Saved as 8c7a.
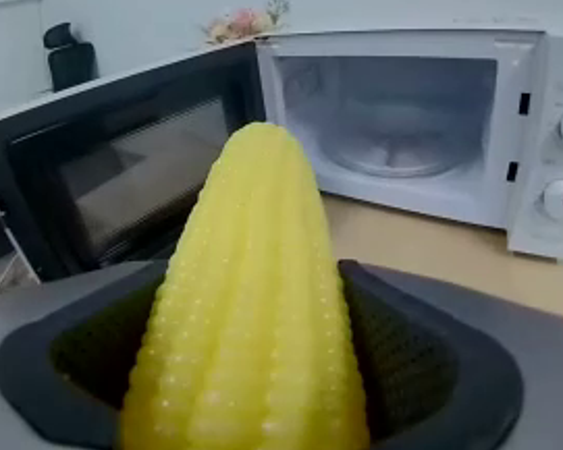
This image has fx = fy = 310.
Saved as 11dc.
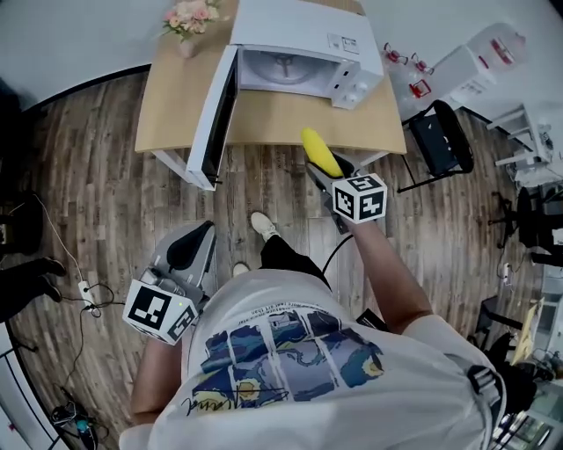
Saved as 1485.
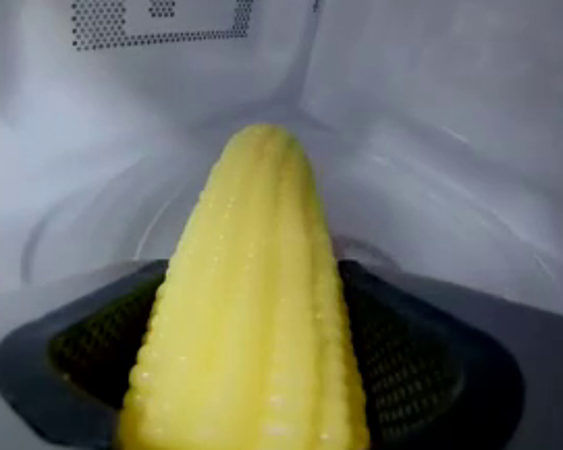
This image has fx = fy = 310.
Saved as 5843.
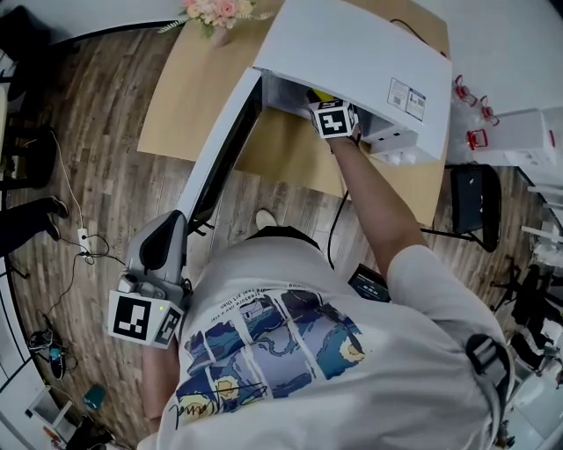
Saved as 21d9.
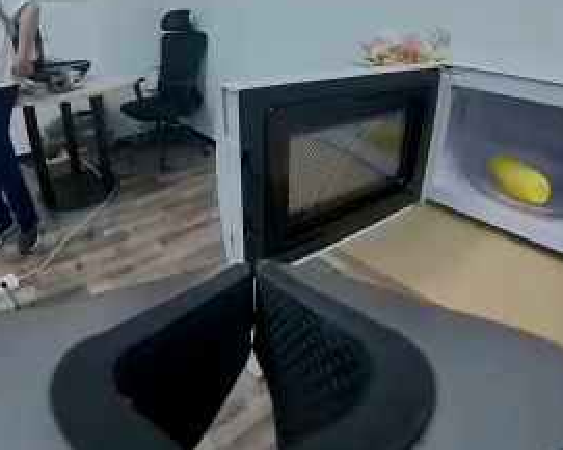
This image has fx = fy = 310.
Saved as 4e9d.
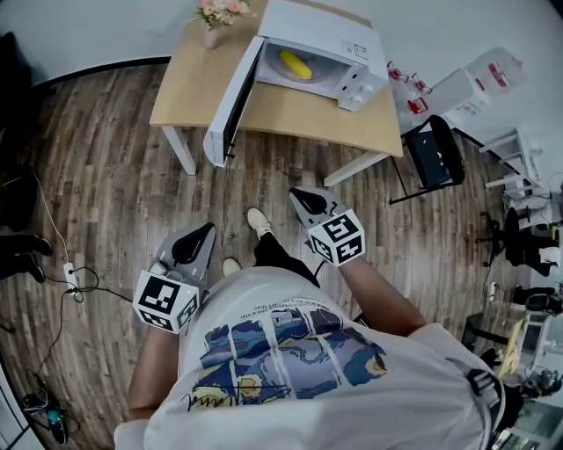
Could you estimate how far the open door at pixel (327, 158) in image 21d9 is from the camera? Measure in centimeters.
38.0
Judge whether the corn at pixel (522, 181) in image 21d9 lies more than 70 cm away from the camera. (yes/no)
No
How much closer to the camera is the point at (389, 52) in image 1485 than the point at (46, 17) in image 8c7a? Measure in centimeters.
154.9
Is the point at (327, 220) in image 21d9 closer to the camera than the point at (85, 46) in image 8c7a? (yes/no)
Yes
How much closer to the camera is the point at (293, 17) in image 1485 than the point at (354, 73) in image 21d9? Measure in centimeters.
11.9
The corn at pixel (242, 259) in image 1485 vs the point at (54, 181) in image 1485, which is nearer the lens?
corn at pixel (242, 259) in image 1485
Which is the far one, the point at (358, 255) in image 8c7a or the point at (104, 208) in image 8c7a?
point at (358, 255) in image 8c7a
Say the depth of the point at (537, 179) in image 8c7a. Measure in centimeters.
27.5
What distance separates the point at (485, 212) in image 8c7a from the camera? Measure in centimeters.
35.9
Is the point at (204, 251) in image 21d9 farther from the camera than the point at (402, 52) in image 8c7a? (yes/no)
Yes
